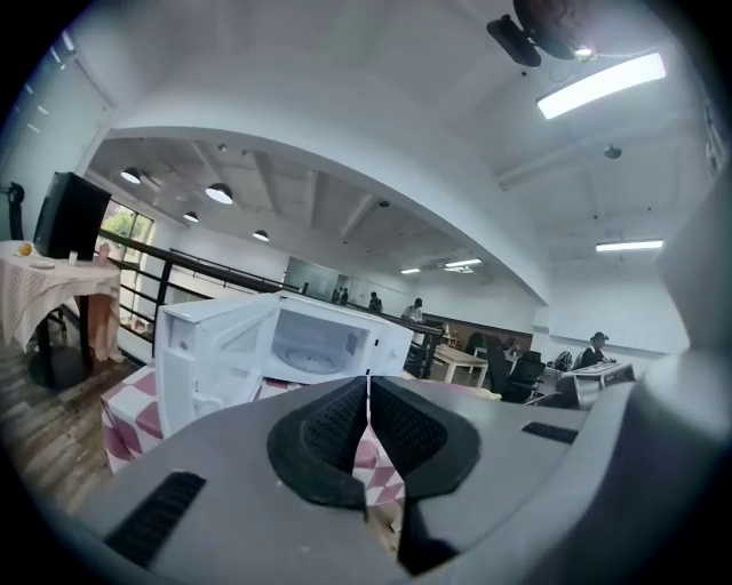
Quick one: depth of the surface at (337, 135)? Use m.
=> 1.31
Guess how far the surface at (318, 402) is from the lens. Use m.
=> 0.07
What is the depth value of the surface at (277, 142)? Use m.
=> 1.14
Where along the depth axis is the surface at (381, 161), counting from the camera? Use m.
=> 1.47
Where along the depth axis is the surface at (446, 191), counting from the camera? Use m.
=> 1.76
